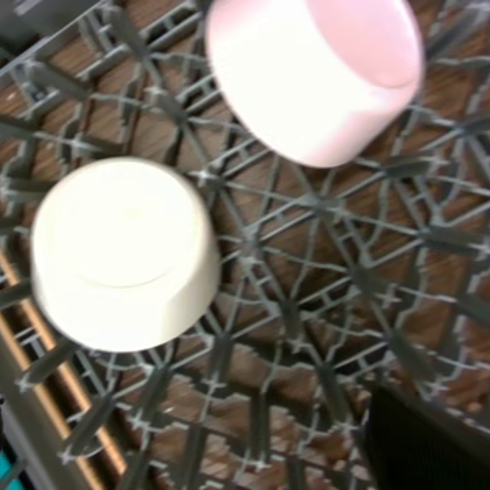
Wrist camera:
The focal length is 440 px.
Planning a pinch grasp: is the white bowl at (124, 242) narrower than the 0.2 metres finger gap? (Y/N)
Y.

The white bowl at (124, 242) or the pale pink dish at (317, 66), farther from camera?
Probably the white bowl.

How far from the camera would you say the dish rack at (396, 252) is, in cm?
About 29.7 centimetres from the camera.

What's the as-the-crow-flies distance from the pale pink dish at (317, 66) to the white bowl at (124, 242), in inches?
That's roughly 5.0 inches.

